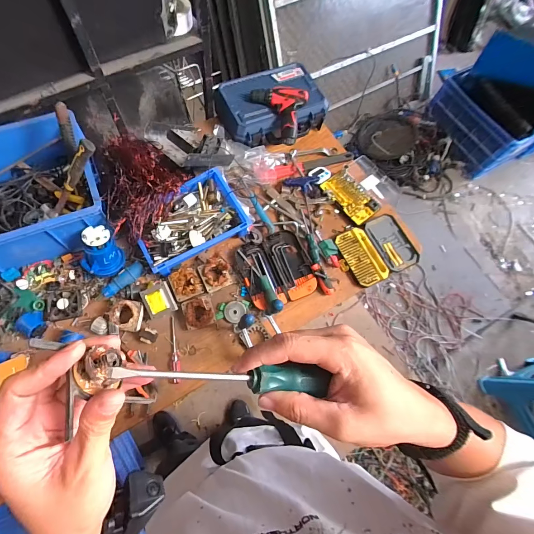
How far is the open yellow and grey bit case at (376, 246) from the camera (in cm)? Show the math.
Endpoints: (347, 267), (408, 237)
True span ≈ 22.0 cm
Apparent span = √((408 - 347)² + (267 - 237)²) = 68 px
Focal length ≈ 300 px
Distance from the camera = focal length · true span / apparent span = 300 · 22.0 / 68 = 97.1 cm
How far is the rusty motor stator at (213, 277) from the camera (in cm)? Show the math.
Endpoints: (209, 257), (222, 288)
True span ≈ 9.7 cm
Apparent span = √((222 - 209)² + (288 - 257)²) = 34 px
Distance from the camera = focal length · true span / apparent span = 300 · 9.7 / 34 = 85.6 cm
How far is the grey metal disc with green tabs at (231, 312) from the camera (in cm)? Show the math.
Endpoints: (217, 313), (248, 312)
True span ≈ 8.9 cm
Apparent span = √((248 - 217)² + (313 - 312)²) = 31 px
Distance from the camera = focal length · true span / apparent span = 300 · 8.9 / 31 = 86.1 cm
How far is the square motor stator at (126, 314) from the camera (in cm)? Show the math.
Endpoints: (107, 313), (144, 313)
True span ≈ 9.8 cm
Apparent span = 144 - 107 = 37 px
Distance from the camera = focal length · true span / apparent span = 300 · 9.8 / 37 = 79.5 cm
